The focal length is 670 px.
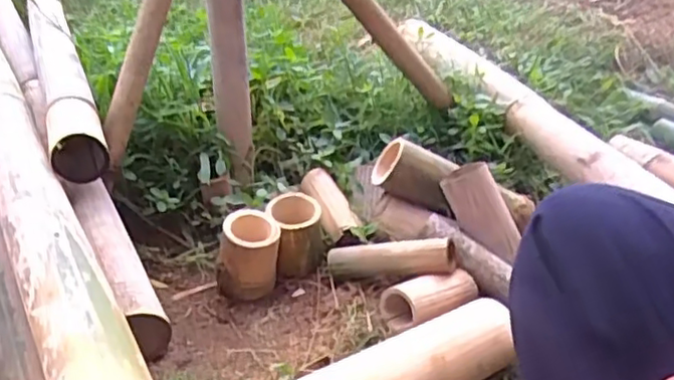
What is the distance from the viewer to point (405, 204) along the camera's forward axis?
0.975 meters

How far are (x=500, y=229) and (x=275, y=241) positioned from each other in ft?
1.011

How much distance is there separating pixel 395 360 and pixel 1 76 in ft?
2.283

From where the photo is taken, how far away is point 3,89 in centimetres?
89.9

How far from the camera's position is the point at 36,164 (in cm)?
72.0

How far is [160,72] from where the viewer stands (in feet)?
3.411

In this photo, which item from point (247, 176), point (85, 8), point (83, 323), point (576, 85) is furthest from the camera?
point (85, 8)

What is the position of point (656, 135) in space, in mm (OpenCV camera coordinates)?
(570, -97, 1265)

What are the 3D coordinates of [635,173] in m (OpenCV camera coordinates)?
(0.424, -0.022, 1.001)

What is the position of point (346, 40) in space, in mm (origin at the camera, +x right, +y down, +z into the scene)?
(15, -278, 1266)

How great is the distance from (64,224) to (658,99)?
45.71 inches

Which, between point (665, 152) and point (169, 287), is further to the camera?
point (665, 152)

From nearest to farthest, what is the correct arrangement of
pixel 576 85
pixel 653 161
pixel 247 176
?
pixel 247 176 < pixel 653 161 < pixel 576 85

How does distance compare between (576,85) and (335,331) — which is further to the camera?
(576,85)

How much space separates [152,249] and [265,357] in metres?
0.270

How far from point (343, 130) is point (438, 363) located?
0.488m

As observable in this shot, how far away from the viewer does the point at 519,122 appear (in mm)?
1113

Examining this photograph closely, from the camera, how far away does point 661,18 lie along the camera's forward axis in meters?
1.628

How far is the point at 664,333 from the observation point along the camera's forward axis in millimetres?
456

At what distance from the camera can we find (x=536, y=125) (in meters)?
1.090

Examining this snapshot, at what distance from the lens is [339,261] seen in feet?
3.099

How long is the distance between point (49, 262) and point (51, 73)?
48.8cm

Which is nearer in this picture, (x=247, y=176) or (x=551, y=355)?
(x=551, y=355)
